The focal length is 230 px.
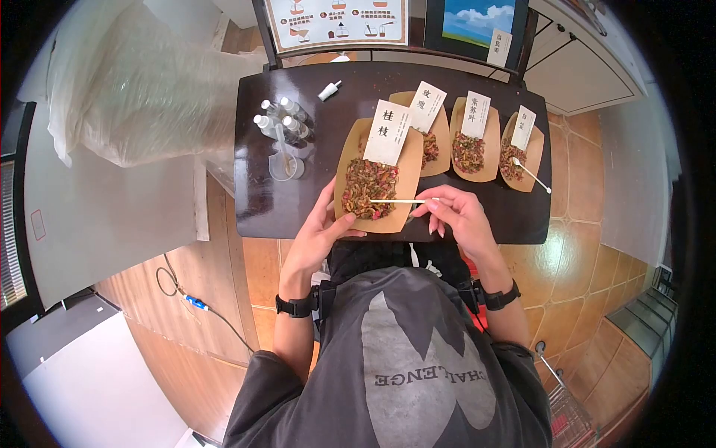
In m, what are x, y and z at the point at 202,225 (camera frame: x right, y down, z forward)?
(-0.792, -0.040, 1.150)

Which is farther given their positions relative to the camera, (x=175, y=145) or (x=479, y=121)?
(x=175, y=145)

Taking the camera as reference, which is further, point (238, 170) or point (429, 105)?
point (238, 170)

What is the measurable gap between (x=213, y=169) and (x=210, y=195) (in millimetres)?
147

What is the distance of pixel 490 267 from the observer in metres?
0.269

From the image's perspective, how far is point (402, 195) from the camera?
34.8 centimetres

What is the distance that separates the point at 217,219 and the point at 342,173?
104.2cm

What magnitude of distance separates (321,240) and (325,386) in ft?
0.624

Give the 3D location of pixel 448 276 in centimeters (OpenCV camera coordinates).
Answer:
(23.8, 9.6, 45.4)

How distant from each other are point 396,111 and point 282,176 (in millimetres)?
239

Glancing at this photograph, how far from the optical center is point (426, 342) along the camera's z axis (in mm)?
236

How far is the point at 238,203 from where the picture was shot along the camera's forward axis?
477mm

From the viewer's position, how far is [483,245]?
0.262m

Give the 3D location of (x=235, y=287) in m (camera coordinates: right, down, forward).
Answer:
(-0.613, 0.320, 1.224)

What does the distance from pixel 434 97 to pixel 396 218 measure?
0.254 m

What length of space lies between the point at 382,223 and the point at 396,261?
136 mm

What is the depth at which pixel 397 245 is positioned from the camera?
18.76 inches

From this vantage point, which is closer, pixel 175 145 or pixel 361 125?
pixel 361 125

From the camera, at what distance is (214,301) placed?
50.11 inches

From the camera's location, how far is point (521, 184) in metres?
0.368

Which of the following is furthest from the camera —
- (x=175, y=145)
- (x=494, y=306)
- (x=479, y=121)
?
(x=175, y=145)

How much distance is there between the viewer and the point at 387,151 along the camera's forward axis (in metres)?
0.328

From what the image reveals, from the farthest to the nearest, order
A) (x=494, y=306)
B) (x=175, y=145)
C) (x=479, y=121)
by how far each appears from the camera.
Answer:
(x=175, y=145) > (x=479, y=121) > (x=494, y=306)
